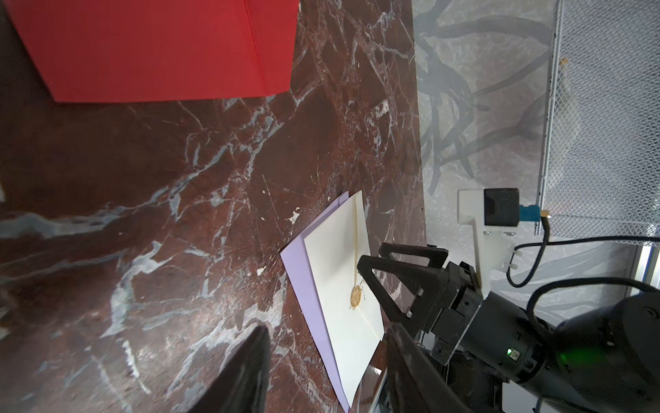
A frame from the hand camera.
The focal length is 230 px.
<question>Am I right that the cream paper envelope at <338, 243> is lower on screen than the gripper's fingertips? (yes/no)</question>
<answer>No.</answer>
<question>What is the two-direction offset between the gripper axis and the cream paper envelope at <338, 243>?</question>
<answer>Right: 0.010 m / down: 0.057 m.</answer>
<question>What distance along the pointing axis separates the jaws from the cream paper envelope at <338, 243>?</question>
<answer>0.141 m.</answer>
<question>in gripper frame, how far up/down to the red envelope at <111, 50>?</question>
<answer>Up: 0.099 m.</answer>
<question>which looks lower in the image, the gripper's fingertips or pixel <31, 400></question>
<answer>Pixel <31, 400>.</answer>
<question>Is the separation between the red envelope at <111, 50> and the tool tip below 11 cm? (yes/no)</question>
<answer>No.</answer>
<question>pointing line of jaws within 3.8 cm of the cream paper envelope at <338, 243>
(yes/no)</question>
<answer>No.</answer>
